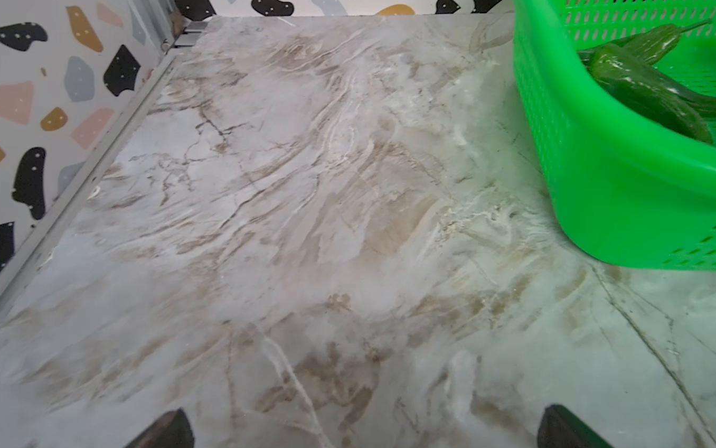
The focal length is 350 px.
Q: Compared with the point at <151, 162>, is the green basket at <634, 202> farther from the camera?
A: No
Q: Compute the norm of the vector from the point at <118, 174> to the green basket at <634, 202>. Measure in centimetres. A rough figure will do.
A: 33
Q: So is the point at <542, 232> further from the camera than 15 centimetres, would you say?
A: Yes
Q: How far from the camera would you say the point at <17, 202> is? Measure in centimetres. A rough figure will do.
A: 30
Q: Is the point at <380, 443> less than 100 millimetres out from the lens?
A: No
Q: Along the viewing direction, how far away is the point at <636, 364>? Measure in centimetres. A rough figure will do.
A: 16
